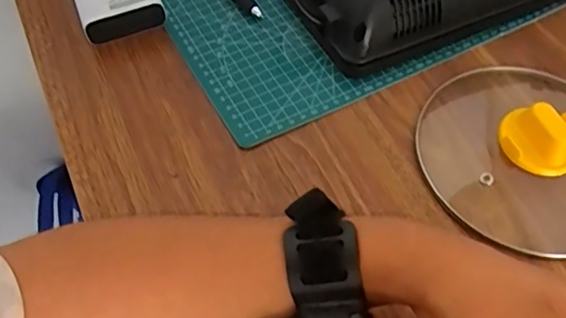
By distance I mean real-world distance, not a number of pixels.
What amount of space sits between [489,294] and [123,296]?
17.2cm

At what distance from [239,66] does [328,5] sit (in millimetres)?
86

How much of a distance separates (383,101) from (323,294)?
0.658 feet

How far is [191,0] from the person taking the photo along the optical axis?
48.8cm

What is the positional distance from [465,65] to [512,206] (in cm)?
13.1

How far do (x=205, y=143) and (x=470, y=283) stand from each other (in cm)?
21.6

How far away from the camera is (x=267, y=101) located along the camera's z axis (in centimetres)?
42.1

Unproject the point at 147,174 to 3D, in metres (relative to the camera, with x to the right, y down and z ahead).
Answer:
(-0.097, 0.011, 0.394)

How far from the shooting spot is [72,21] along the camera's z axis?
450mm

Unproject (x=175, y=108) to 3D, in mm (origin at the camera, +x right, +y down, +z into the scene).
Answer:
(-83, -39, 425)

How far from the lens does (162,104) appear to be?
42.8cm

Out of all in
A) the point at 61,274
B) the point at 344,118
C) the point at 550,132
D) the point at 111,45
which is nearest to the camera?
the point at 61,274

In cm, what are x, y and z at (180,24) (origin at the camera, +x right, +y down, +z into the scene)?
(-8.7, -11.5, 46.8)

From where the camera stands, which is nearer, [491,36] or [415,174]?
[415,174]

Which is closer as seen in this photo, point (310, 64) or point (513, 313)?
point (513, 313)

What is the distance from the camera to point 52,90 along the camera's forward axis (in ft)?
1.409

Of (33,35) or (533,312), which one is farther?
(33,35)

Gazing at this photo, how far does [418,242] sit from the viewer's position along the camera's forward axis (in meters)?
0.262

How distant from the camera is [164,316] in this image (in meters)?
0.286

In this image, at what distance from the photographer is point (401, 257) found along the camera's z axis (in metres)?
0.261

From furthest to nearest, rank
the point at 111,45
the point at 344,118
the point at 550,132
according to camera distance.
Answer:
the point at 111,45 > the point at 344,118 > the point at 550,132

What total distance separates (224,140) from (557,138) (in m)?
0.227

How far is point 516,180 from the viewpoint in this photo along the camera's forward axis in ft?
1.252
